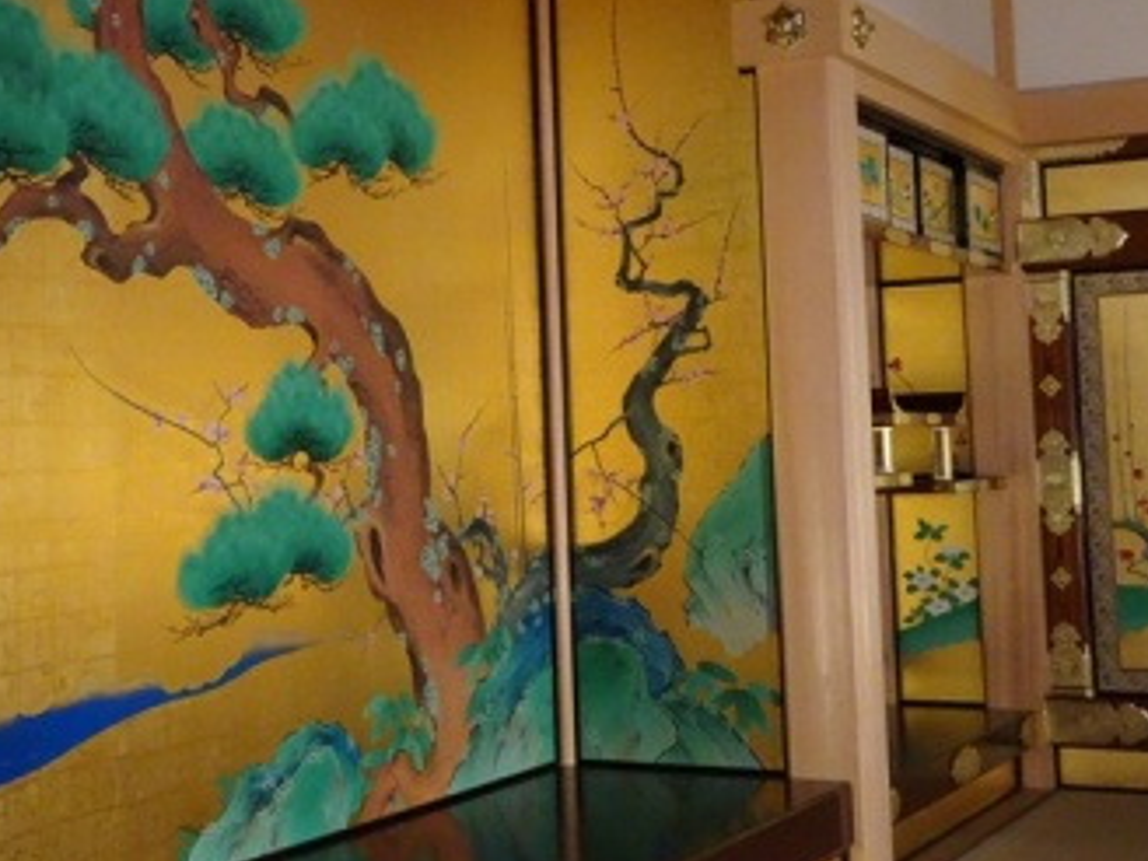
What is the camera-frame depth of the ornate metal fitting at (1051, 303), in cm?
671.0
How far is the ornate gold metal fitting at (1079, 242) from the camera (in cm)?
685.9
